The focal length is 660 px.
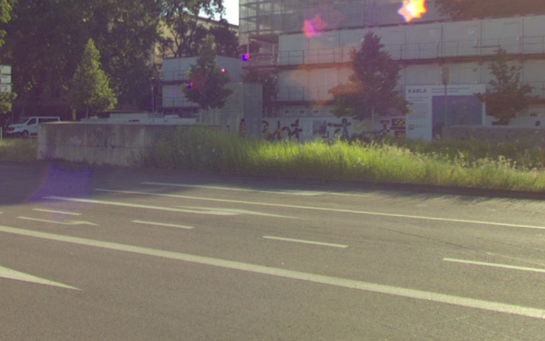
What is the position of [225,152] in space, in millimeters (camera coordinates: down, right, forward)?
(-381, -1076, 15182)

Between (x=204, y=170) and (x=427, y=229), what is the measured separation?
7374mm

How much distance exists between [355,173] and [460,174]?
6.31ft

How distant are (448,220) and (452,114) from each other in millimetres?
39843

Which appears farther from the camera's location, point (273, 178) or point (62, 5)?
point (62, 5)

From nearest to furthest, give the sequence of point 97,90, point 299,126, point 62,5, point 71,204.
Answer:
point 71,204, point 97,90, point 299,126, point 62,5

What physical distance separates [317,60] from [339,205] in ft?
145

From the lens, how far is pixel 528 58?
156ft

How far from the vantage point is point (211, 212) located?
9.89 metres

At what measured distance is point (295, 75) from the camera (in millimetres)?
54711

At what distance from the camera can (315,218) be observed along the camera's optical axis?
9536mm

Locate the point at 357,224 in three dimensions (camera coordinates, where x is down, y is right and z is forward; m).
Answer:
(0.66, 1.03, 9.05)

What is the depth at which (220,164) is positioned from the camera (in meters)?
15.2

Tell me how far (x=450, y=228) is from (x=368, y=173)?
4.61m

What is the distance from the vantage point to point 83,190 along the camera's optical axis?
1264cm

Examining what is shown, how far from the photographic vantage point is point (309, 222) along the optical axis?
9309 mm

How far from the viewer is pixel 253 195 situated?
12054 millimetres

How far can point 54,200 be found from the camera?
435 inches

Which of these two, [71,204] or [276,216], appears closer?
[276,216]

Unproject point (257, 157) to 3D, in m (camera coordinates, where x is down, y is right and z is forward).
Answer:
(-0.28, -0.37, 14.89)

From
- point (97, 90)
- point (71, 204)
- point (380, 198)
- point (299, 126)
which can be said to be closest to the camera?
point (71, 204)

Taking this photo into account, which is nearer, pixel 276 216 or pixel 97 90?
pixel 276 216

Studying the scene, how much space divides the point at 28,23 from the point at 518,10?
147 ft
